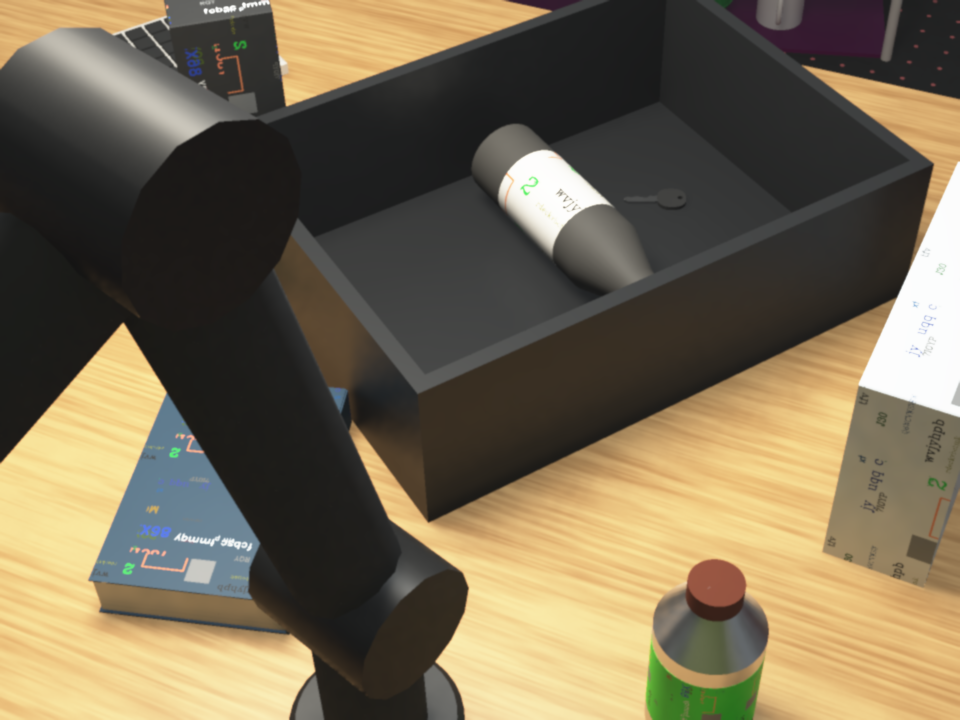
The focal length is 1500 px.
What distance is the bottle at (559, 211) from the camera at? 108.4 cm
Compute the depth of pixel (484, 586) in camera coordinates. 92.3 cm
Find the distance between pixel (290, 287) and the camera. 103.0 cm
